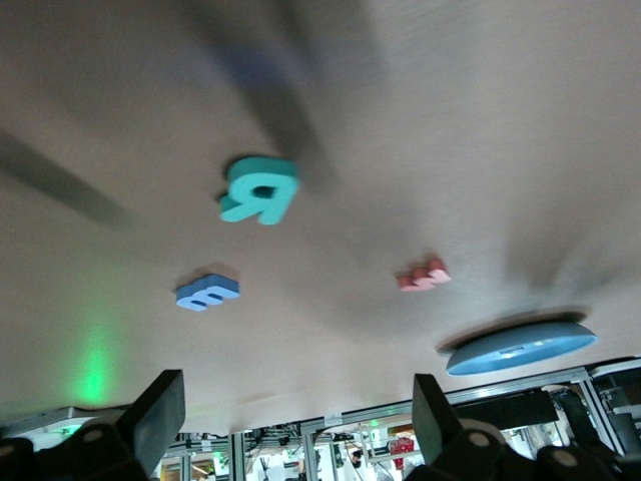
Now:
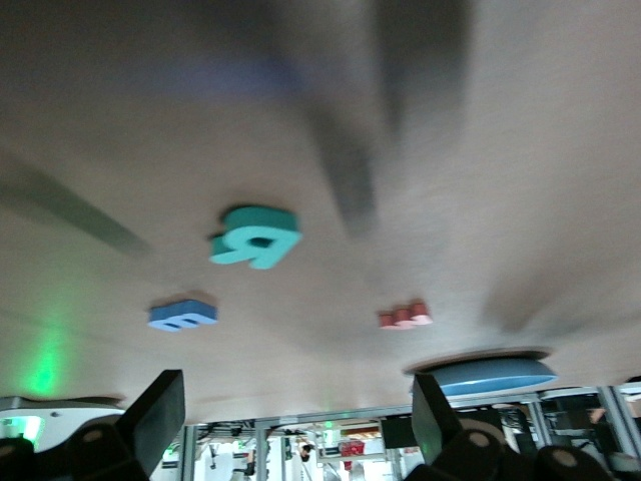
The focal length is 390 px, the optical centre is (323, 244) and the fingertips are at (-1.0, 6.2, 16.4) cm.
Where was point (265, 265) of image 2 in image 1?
[273, 219]
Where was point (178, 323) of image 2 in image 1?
[204, 299]
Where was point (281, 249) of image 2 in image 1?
[285, 197]
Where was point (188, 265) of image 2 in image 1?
[202, 230]
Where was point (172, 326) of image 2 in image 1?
[199, 303]
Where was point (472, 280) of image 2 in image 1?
[485, 226]
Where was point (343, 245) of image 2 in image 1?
[345, 191]
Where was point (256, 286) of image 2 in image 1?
[270, 248]
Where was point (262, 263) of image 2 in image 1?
[270, 216]
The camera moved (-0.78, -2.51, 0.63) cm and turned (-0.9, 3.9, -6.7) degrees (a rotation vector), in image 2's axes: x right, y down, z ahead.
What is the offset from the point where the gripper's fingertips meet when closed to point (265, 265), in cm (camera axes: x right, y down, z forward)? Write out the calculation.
In image 1: (273, 219)
Lens distortion: small
Without the rotation = (273, 219) rotated by (0.9, -3.9, 6.7) degrees = (249, 205)
Disparity in y = 205 − 265 = -60 px
Pixels from centre = 205 − 244 = -39 px
Depth = (focal length × move down − pixels from centre × move ahead) ÷ disparity = (390 × (-2.51) − (-39) × 0.63) ÷ (-60) = (-978.9 − (-24.57)) ÷ (-60) = -954.33 ÷ (-60) = 15.9 cm
Right of the camera = (x − centre x) × depth ÷ focal length = (265 − 323) × 15.9 ÷ 390 = -2.4 cm
Down from the camera = (y − centre y) × depth ÷ focal length = (265 − 244) × 15.9 ÷ 390 = 0.9 cm
Offset = (right, down, depth) − fingertips = (-2.4, 0.9, 15.9) − (-1.0, 6.2, 16.4) = (-1.4, -5.3, -0.5) cm
If I closed now, would that point be between the fingertips? no
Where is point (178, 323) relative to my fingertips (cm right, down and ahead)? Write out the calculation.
In image 1: (204, 299)
Lens distortion: small
Without the rotation = (204, 299) rotated by (0.9, -3.9, 6.7) degrees = (169, 278)
Disparity in y = 278 − 323 = -45 px
Pixels from centre = 278 − 244 = 34 px
Depth = (focal length × move down − pixels from centre × move ahead) ÷ disparity = (390 × (-2.51) − 34 × 0.63) ÷ (-45) = (-978.9 − 21.42) ÷ (-45) = -1000.32 ÷ (-45) = 22.2 cm
Right of the camera = (x − centre x) × depth ÷ focal length = (178 − 323) × 22.2 ÷ 390 = -8.3 cm
Down from the camera = (y − centre y) × depth ÷ focal length = (323 − 244) × 22.2 ÷ 390 = 4.5 cm
Offset = (right, down, depth) − fingertips = (-8.3, 4.5, 22.2) − (-1.0, 6.2, 16.4) = (-7.3, -1.7, 5.8) cm
If I closed now, would that point be between the fingertips? no
